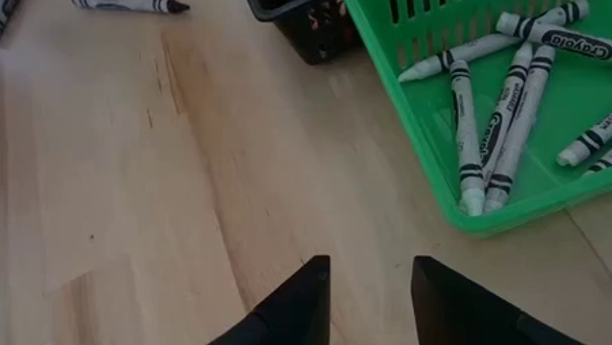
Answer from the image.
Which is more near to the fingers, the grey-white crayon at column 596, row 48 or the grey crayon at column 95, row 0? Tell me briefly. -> Pretty sure it's the grey-white crayon.
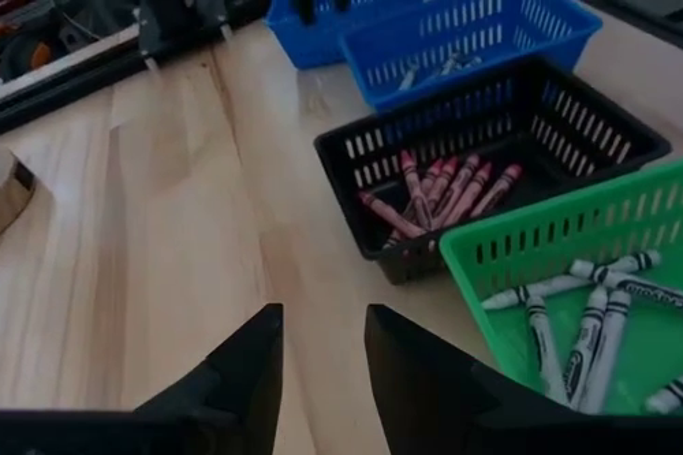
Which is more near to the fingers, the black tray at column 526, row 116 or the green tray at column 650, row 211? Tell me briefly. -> Pretty sure it's the green tray.
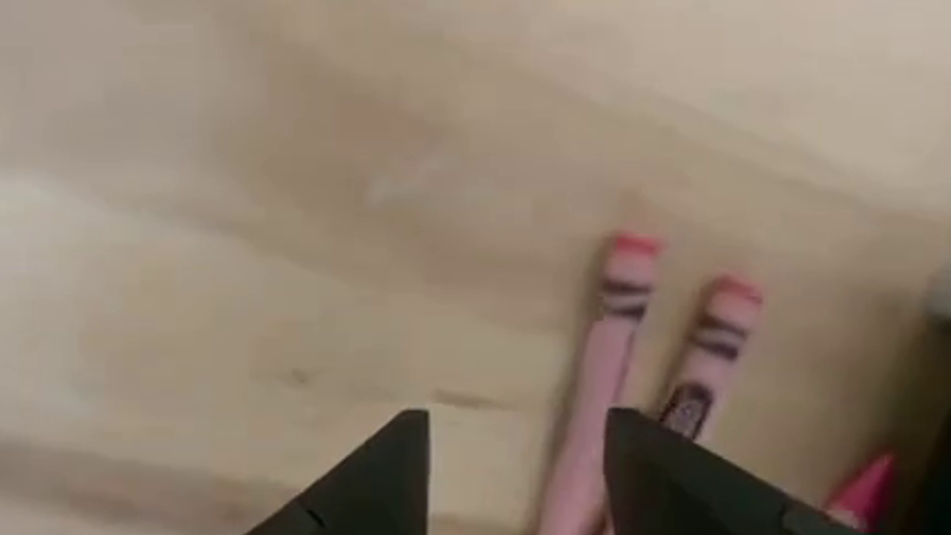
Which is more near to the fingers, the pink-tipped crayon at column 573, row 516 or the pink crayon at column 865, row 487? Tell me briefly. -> Pretty sure it's the pink-tipped crayon.
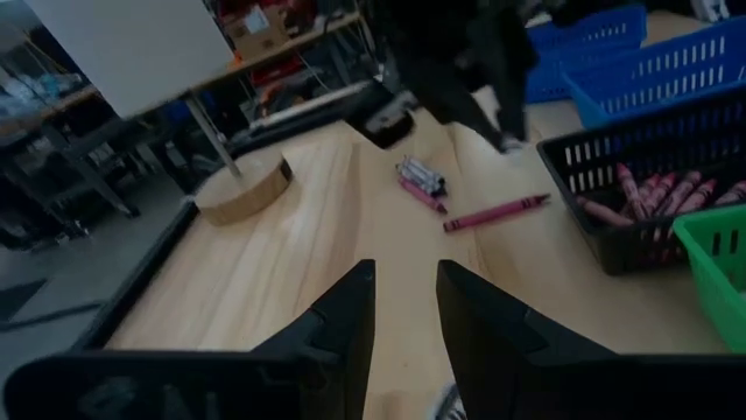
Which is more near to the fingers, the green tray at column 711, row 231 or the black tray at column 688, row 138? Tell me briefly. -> Pretty sure it's the green tray.
